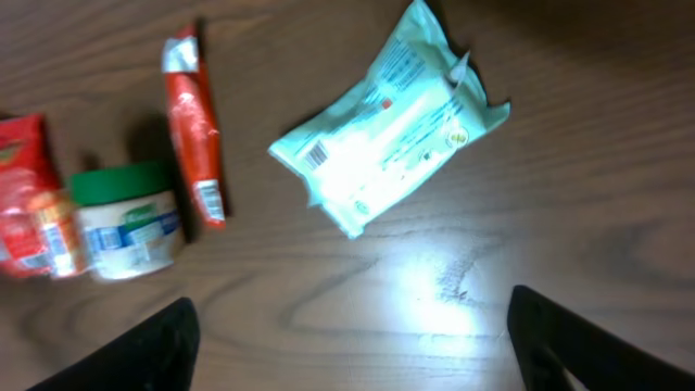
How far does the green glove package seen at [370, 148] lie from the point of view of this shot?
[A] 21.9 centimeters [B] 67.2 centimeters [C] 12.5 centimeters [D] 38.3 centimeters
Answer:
[A]
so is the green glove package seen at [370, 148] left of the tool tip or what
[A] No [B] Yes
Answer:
[A]
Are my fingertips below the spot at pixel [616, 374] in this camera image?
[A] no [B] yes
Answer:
[A]
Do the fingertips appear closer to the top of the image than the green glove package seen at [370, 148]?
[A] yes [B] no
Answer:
[B]
